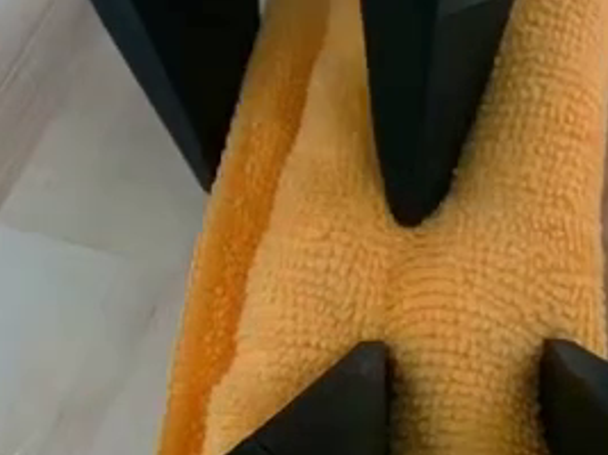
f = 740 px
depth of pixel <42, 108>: 0.166 m.
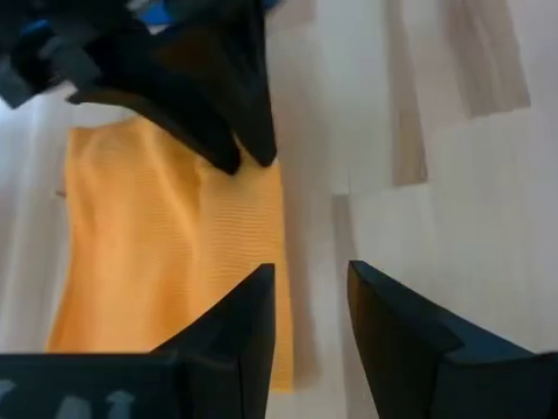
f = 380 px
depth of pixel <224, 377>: 0.049 m.
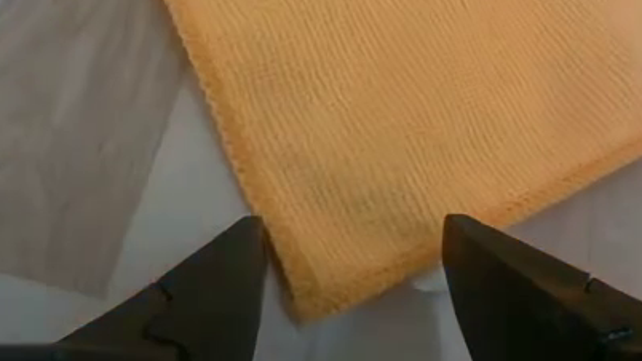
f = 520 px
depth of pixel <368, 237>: 0.114 m.
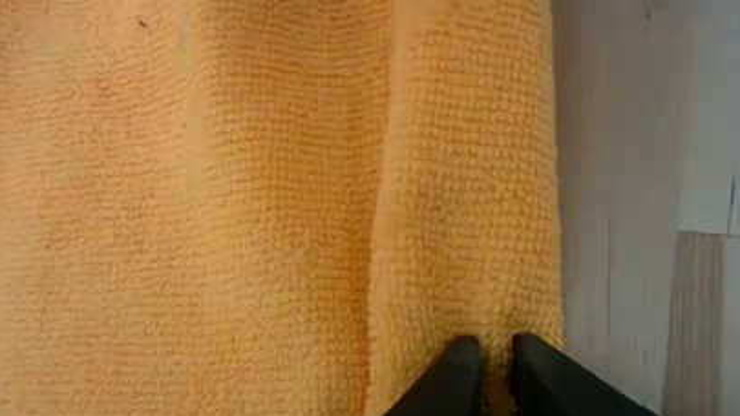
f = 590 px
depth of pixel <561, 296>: 0.115 m.
